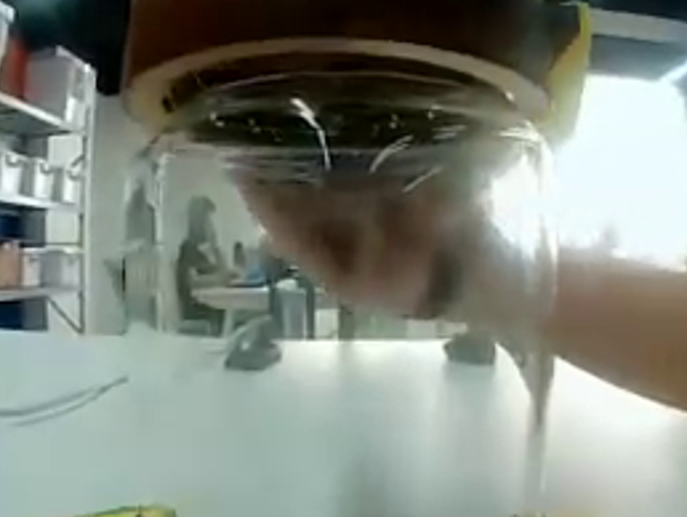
Question: Give the 3D distance separating the spot at pixel 627,179 and the spot at pixel 22,33. Answer in feet. Roughly is fine. Just the number.
Answer: 16

Question: Work out whether the spot at pixel 627,179 or the spot at pixel 278,102 is the more distant one.
Answer: spot at pixel 627,179

Question: Depth-wise, the spot at pixel 107,30 or the spot at pixel 653,409: which comes first?
Answer: spot at pixel 653,409

